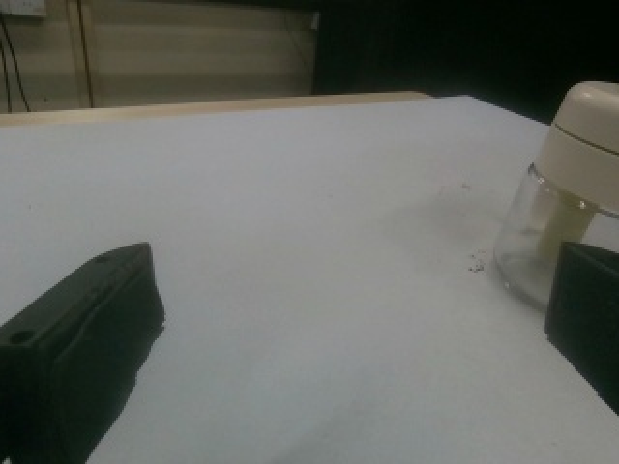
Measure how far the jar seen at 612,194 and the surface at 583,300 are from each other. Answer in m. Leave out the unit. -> 0.157
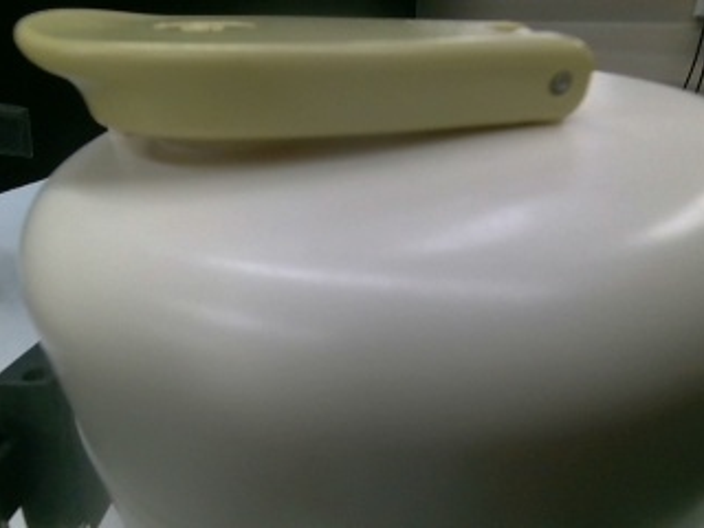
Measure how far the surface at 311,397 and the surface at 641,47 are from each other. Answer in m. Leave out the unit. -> 1.434
